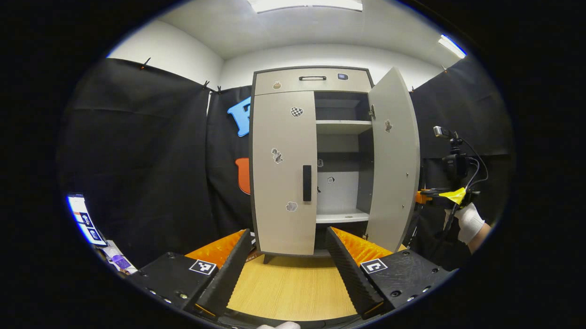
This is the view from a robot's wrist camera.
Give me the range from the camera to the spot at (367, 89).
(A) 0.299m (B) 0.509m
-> (B)
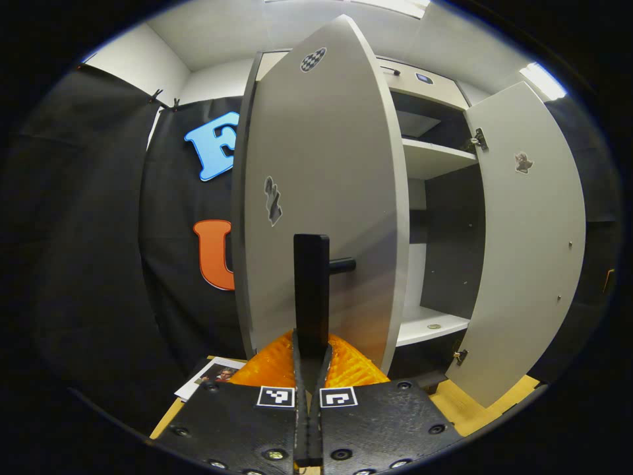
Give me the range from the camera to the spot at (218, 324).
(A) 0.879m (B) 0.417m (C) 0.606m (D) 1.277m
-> (C)
